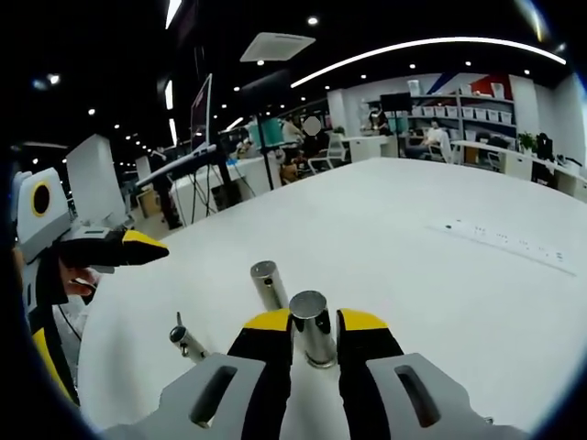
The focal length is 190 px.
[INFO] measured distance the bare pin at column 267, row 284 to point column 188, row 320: 13 centimetres
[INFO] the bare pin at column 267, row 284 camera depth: 12 centimetres
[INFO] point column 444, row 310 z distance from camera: 12 centimetres
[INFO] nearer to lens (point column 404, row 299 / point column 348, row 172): point column 404, row 299
